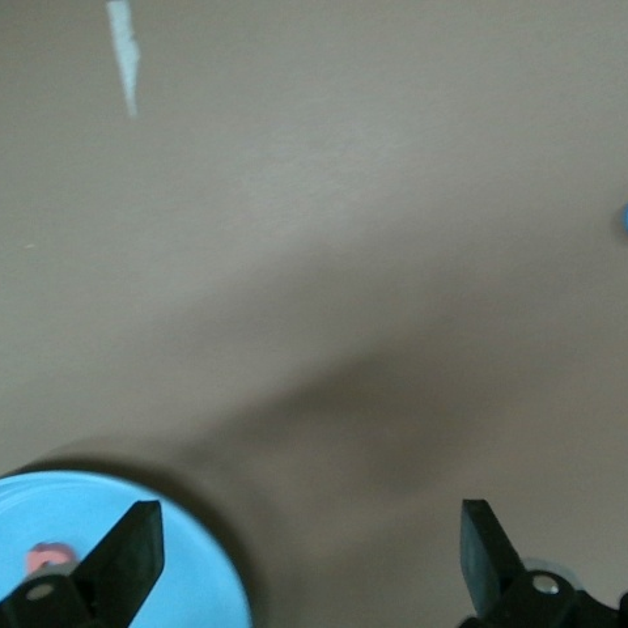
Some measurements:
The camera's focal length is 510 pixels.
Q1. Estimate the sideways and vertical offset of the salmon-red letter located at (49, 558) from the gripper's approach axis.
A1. 157 mm left, 82 mm down.

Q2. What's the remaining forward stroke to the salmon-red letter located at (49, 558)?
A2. 111 mm.

